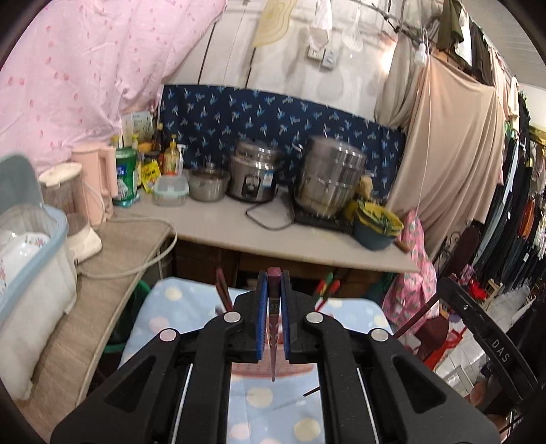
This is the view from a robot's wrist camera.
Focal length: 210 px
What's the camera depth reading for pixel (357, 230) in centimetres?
approx. 88.7 cm
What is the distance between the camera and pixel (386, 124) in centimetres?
approx. 107.1 cm
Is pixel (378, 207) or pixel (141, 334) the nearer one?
pixel (141, 334)
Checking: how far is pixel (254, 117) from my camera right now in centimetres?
approx. 102.0 cm
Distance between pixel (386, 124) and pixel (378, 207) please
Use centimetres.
approx. 58.1 cm
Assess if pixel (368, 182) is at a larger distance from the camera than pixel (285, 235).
yes
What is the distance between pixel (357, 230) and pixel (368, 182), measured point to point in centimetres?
approx. 27.1 cm
